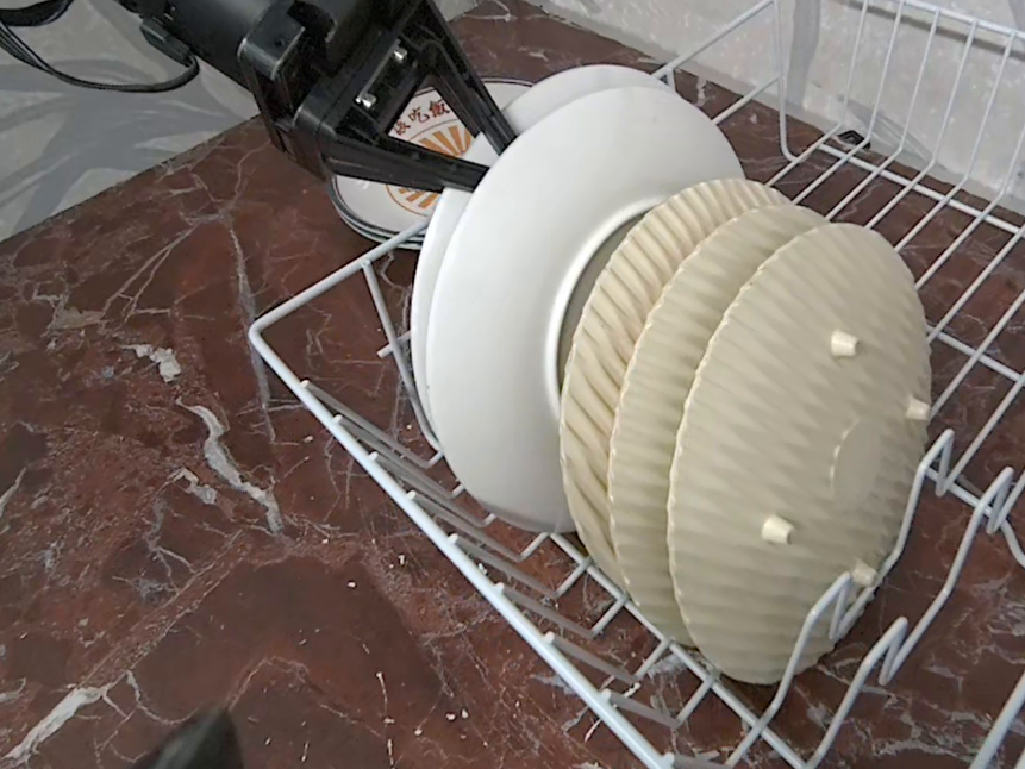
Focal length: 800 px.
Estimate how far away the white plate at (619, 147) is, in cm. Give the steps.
Actual size ≈ 17.5 cm
Edges: (460, 481), (654, 85)
Size in pixels = √((654 - 460)² + (481 - 85)²) = 441 px
Depth = focal length · actual size / size in pixels = 800 · 17.5 / 441 = 31.7 cm
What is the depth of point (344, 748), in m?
0.35
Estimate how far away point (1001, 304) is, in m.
0.51
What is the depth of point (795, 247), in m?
0.30
